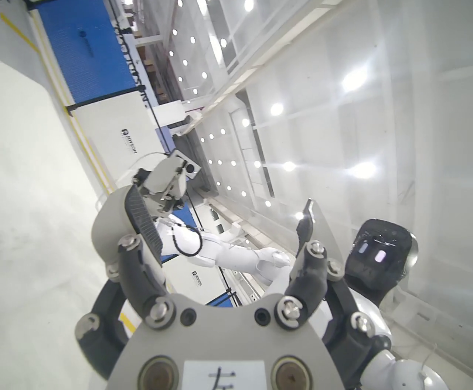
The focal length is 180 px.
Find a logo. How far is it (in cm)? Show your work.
Position in the image: (127, 138)
Edge pixels: (123, 129), (133, 153)
Apparent size = sqrt((133 - 123)**2 + (153 - 129)**2) = 26 px
Physical size ~ 38.4 cm
Depth = focal length * physical size / apparent size = 180 * 38.4 / 26 = 265.8 cm
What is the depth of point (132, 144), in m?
2.792
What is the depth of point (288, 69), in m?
7.465
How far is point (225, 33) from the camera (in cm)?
828.0
